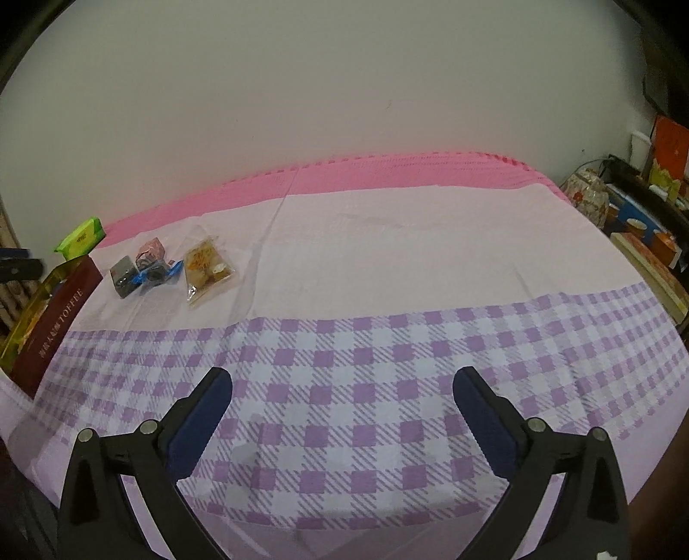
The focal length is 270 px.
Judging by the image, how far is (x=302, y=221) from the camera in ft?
1.00

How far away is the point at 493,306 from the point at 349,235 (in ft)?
0.52

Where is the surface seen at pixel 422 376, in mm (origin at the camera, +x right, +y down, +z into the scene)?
(47, 50, 149)

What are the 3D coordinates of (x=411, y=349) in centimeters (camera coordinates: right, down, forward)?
(4.4, 3.6, 16.4)

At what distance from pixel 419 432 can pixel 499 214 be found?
284 mm

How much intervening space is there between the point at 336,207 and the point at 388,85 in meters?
0.29

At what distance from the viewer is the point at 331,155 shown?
0.47 m

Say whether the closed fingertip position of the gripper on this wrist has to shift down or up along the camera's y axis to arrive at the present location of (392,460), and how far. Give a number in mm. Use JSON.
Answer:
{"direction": "down", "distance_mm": 49}

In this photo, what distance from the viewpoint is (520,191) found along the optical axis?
0.33 meters

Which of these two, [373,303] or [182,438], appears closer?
[182,438]

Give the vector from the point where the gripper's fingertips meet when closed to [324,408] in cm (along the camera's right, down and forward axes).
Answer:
(-1.2, 2.9, 1.0)

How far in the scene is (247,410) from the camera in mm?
139

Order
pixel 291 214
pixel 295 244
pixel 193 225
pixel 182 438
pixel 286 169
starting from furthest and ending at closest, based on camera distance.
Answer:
pixel 286 169 > pixel 193 225 > pixel 291 214 > pixel 295 244 > pixel 182 438

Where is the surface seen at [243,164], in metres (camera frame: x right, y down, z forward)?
(-0.204, -0.259, 0.467)

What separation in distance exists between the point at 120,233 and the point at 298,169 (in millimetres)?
423

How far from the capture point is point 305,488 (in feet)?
0.34

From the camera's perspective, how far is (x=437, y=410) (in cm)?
13.1

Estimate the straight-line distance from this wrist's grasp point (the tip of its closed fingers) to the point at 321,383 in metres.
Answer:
0.03

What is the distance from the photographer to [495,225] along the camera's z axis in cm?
26.6

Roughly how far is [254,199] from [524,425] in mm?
425

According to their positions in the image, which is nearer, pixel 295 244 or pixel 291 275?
pixel 291 275

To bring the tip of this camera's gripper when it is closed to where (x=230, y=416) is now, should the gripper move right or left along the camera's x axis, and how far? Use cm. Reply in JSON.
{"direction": "left", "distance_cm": 6.9}

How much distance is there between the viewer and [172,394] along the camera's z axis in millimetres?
149

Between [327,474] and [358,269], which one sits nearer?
[327,474]

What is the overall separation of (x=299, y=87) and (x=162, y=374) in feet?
1.60

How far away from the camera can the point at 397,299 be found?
0.651 feet

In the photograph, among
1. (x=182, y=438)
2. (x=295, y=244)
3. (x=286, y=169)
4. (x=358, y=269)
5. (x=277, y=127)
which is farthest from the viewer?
(x=286, y=169)
